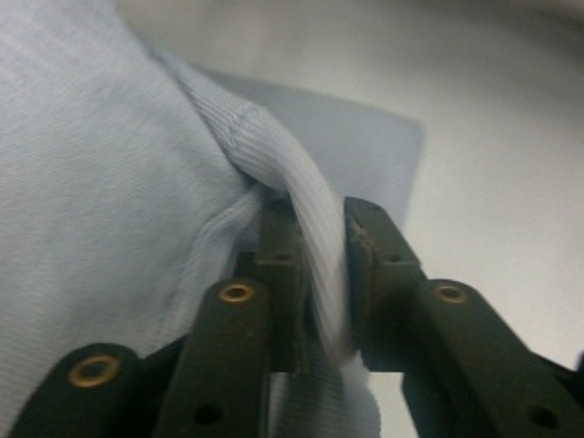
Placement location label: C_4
What distance separates the cloth @ 41,183 from the camera in m? Just the number. Answer: 0.118
I'd like the distance from the camera to the spot at 367,194. Report lengths in m. Just the number. Answer: 0.144
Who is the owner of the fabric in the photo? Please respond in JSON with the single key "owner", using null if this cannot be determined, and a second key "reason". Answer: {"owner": null, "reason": "The photo does not show who owns the fabric."}
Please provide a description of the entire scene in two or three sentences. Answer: A dark two-fingered gripper with brass-coloured rings at its joints is pinching the ribbed edge of a pale, light blue-grey fabric. The fabric fills the left side of the view, and a flat grey shape with a rounded corner lies behind it. The remaining background is a plain, pale surface, and the image is somewhat blurred.
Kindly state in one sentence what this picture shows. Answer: The picture shows a dark robotic gripper holding the edge of a pale fabric above a light-coloured surface.
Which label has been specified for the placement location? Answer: The label is C_4.
What's the depth to the spot at 196,256 in m? Just the number. Answer: 0.121
